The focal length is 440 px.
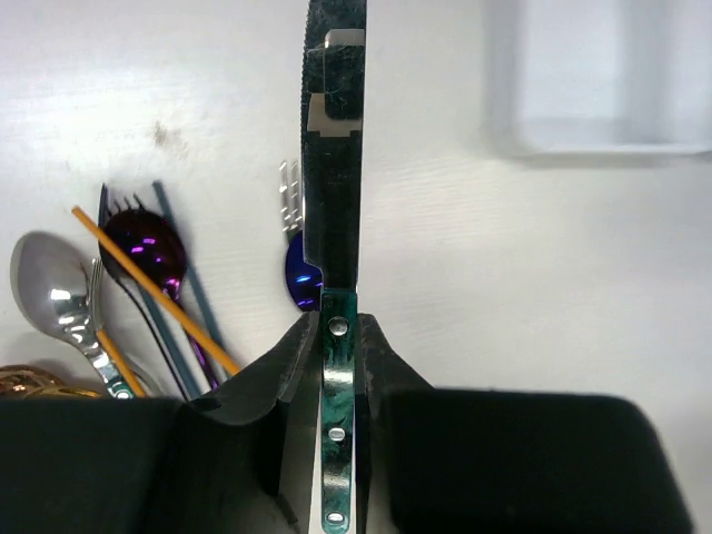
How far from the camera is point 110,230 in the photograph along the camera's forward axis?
23.3cm

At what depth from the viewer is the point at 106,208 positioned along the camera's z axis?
251mm

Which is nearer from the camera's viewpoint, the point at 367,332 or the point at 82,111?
the point at 367,332

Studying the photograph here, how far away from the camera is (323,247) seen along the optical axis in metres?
0.123

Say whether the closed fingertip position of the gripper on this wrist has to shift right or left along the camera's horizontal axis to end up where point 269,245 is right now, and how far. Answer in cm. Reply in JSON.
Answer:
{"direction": "left", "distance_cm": 4.6}

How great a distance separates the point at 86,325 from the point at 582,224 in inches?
13.19

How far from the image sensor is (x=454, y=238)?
0.972 ft

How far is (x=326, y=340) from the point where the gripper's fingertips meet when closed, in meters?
0.019

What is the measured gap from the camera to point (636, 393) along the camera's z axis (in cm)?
34.7

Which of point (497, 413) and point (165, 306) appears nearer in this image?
point (497, 413)

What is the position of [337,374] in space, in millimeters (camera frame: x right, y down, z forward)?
(-4, 31, 134)

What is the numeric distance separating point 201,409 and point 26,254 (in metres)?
0.242

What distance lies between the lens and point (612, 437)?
3.2cm

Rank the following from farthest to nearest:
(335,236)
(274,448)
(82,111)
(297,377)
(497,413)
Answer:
(82,111) > (335,236) > (297,377) > (274,448) > (497,413)

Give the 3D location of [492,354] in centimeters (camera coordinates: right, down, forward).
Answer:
(10.3, 5.9, 31.6)

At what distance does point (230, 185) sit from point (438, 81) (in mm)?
147

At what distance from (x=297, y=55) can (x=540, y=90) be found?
0.162m

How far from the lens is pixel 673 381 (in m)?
0.353

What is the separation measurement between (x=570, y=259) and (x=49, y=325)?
1.127ft

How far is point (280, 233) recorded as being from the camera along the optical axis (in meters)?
0.273

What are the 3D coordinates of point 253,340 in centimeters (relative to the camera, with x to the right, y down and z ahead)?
(-6.4, 4.3, 28.1)

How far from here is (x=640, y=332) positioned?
339 millimetres

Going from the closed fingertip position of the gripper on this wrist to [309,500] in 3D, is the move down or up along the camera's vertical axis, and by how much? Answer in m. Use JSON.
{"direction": "down", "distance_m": 0.043}

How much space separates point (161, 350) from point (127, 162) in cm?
11.4

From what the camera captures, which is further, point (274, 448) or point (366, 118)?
point (366, 118)

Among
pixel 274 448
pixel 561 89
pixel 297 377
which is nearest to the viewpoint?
pixel 274 448

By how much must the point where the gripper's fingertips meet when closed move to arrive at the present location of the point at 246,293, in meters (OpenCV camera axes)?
(-0.061, -0.005, 0.126)
